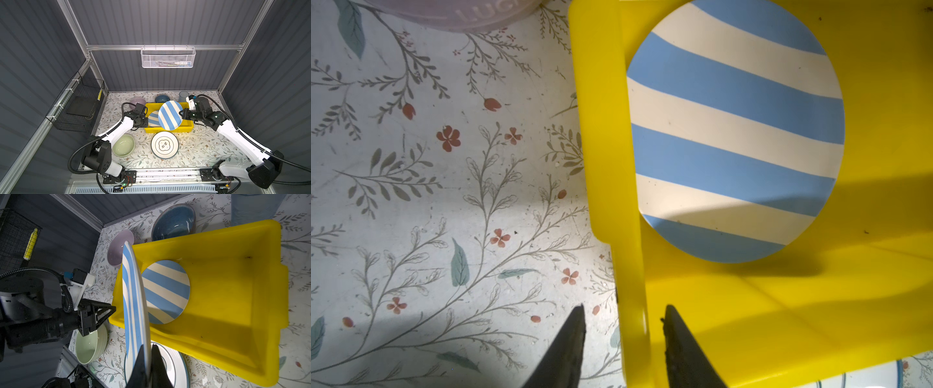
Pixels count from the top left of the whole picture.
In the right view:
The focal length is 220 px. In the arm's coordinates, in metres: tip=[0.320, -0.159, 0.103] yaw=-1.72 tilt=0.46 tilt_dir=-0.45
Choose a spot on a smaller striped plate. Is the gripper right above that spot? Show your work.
Smaller striped plate: pixel (734, 134)
Going straight down, the gripper lands at: (620, 320)
Offset right in the picture: about 0.106 m
Offset up in the picture: about 0.093 m
Picture right, in the arm's axes = (cos(yaw), sin(yaw)) = (cos(-1.72), sin(-1.72)) = (-0.149, -0.989)
Picture up, in the arm's axes = (-sin(yaw), cos(yaw)) = (0.989, -0.149)
Move = offset right * picture right + offset up * picture up = 0.106 * (-0.149, -0.989) + 0.093 * (0.989, -0.149) = (0.076, -0.119) m
Target = tip + move = (0.320, -0.159) + (0.076, -0.119) = (0.396, -0.278) m
Distance to move = sqrt(0.076^2 + (-0.119)^2) = 0.141 m
Lined up (within 0.02 m)? 0.141 >= 0.02, so no
